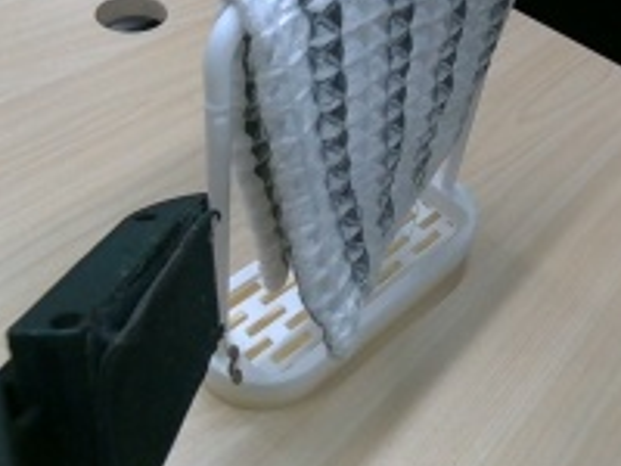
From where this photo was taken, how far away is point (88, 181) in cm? The estimated depth of point (88, 181) from the camera is 38.7 centimetres.
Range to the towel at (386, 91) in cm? The towel at (386, 91) lies at roughly 21.5 centimetres from the camera.
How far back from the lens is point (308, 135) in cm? The estimated depth of point (308, 135) from the camera is 18.9 centimetres.
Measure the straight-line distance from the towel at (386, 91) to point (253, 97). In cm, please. Measured point to point, the towel at (386, 91) and point (253, 97) are 4.5 centimetres apart.
